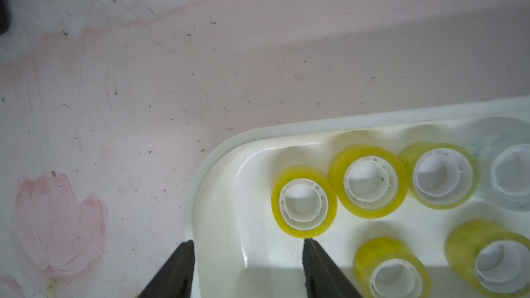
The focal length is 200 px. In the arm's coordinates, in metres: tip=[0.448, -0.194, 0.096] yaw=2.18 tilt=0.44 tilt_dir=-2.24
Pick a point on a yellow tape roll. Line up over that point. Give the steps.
Yellow tape roll: pixel (393, 276)
Where the gripper would land: (261, 196)
Offset right in the image ≈ 0.107 m
Offset up in the image ≈ -0.059 m
Image right, in the arm's axes = (cos(yaw), sin(yaw)) = (cos(2.18), sin(2.18)) = (-0.572, 0.820)
Image up, in the arm's axes = (-sin(yaw), cos(yaw)) = (-0.820, -0.572)
Move = offset right * image right + offset up * image up = 0.107 * (-0.572, 0.820) + (-0.059) * (-0.820, -0.572) = (-0.013, 0.121) m
New position = tip + move = (0.448, -0.194) + (-0.013, 0.121) = (0.435, -0.073) m
Length of the move = sqrt((-0.013)^2 + 0.121^2) = 0.122 m
Lined up to begin with (within 0.02 m)? 0.122 >= 0.02, so no
